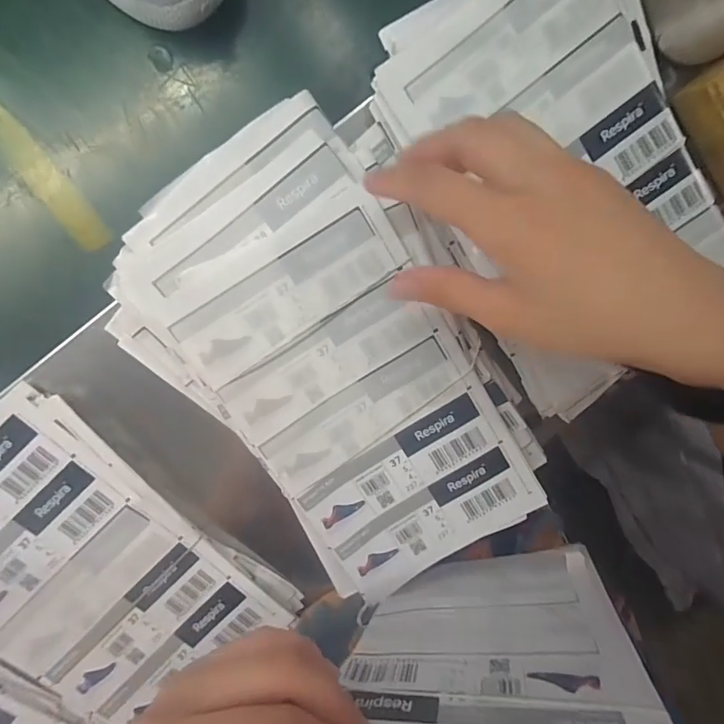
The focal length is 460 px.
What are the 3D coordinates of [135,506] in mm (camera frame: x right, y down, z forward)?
(-147, 94, 299)

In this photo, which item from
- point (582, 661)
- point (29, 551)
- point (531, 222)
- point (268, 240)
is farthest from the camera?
point (29, 551)

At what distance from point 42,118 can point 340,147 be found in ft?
0.628

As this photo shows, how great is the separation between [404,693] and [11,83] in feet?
1.337

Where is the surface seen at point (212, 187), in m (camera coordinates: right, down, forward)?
(-0.087, -0.102, 0.268)

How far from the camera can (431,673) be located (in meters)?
0.224

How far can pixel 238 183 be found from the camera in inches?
10.47

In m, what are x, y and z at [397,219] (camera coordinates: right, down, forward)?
(0.020, -0.081, 0.262)

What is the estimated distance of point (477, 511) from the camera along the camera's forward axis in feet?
1.019

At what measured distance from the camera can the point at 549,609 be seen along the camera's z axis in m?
0.257

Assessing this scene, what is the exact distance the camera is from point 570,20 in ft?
0.872

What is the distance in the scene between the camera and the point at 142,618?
0.315 metres

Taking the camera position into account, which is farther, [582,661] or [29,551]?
[29,551]

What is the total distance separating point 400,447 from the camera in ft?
0.971

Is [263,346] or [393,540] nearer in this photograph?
[263,346]

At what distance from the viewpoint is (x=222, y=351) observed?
0.864 feet

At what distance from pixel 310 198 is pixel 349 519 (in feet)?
0.658

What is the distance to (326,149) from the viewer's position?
254 millimetres

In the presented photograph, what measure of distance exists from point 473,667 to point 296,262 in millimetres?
228

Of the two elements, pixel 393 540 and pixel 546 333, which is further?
pixel 393 540

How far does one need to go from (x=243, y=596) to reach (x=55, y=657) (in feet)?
0.420

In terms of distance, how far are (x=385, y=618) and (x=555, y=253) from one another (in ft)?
0.771

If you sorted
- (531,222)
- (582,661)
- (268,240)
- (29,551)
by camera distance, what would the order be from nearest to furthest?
(531,222) → (582,661) → (268,240) → (29,551)
